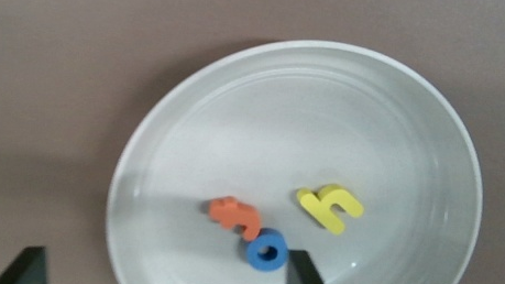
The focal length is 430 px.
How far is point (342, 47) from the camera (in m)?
0.202
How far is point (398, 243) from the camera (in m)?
0.247
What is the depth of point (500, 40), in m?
0.228
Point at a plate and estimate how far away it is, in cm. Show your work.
Pixel: (280, 118)
Opposite edges: (108, 244), (475, 156)
Span in the image = √((475 − 108)² + (244 − 156)²) = 377 px
Actual span ≈ 19.5 cm
Distance = focal length × actual span ÷ span in the image = 430 × 19.5 ÷ 377 = 22.2 cm
